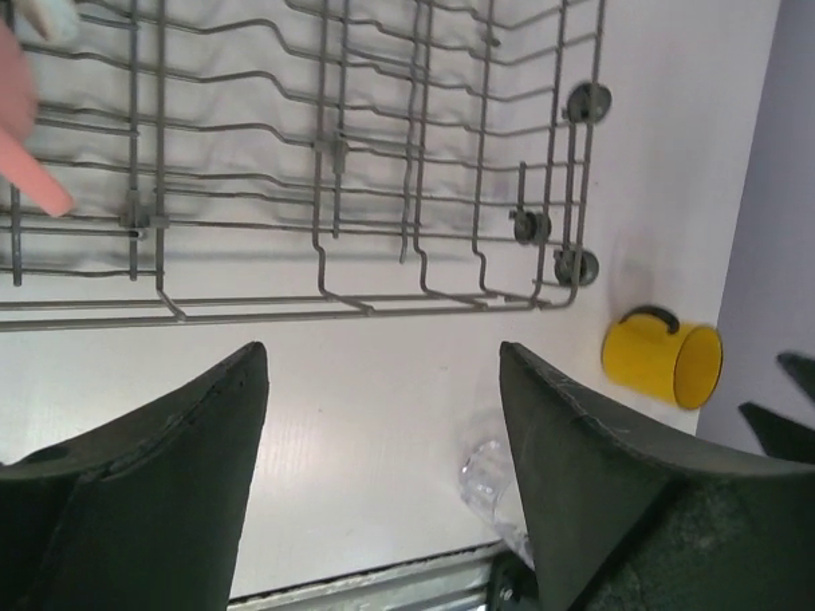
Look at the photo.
In a top-bottom mirrored copy of this photo, which side shows the yellow mug at (664, 357), right or left?
Answer:
right
If the gripper moved right, as seen from its wrist camera, would that carry it toward the yellow mug at (664, 357)?
Answer:
yes
